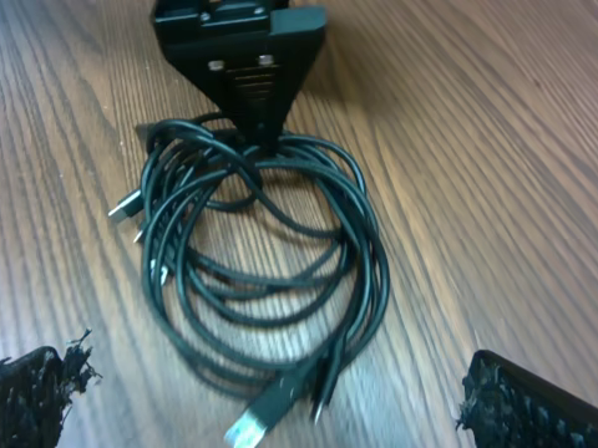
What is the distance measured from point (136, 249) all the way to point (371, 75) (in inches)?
7.70

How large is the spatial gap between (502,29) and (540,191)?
0.138m

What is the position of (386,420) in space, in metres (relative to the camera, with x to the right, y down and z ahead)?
(0.042, 0.095, 0.199)

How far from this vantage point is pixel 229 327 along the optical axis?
0.690ft

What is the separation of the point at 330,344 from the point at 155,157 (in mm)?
139

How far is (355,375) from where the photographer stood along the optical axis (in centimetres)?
20.6

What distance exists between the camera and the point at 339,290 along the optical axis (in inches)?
8.76

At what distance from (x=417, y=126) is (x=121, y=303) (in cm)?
21.2

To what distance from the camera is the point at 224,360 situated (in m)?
0.204

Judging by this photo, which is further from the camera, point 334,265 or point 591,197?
point 591,197

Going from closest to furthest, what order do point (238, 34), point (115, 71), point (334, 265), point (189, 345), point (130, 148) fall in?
point (238, 34)
point (189, 345)
point (334, 265)
point (130, 148)
point (115, 71)

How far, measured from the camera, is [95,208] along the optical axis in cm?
23.1

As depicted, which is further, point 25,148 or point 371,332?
point 25,148

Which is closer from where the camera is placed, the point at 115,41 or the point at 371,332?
the point at 371,332

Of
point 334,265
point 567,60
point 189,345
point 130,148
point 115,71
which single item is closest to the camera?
point 189,345

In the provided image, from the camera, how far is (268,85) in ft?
0.591

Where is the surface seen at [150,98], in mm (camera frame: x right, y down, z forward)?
(-101, -85, 266)

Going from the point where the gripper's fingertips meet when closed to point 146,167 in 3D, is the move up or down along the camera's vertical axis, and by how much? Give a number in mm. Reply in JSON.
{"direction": "up", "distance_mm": 66}

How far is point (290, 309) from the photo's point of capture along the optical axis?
216 mm

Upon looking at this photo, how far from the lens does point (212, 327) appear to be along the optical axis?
210 mm

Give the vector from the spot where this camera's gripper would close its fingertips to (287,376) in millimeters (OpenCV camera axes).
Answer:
(1, 40, 102)

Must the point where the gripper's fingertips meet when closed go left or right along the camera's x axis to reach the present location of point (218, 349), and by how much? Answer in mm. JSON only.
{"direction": "left", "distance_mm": 34}

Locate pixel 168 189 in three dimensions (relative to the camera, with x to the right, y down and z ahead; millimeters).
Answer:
(-74, -19, 224)

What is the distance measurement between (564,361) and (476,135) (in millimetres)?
142

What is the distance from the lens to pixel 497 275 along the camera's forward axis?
23.2 centimetres

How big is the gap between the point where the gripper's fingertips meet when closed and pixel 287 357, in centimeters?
11.7

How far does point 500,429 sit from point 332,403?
0.125 meters
